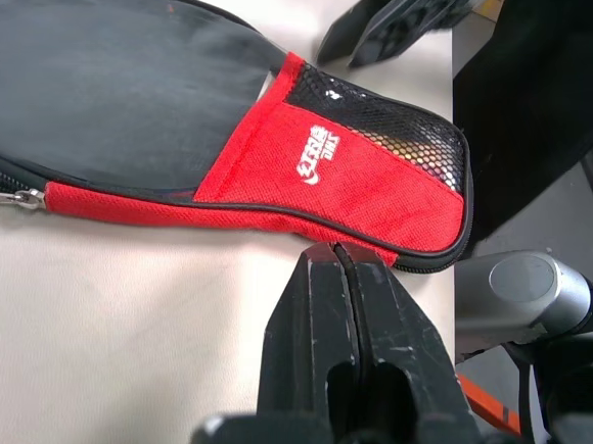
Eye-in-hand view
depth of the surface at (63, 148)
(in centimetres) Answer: Roughly 16.9 centimeters
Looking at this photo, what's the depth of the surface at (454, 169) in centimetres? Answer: Roughly 22.1 centimeters
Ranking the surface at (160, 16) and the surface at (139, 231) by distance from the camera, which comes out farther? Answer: The surface at (160, 16)
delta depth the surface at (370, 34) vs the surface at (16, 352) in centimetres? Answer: Roughly 9.3 centimeters
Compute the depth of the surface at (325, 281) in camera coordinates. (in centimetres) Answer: Roughly 7.3 centimeters
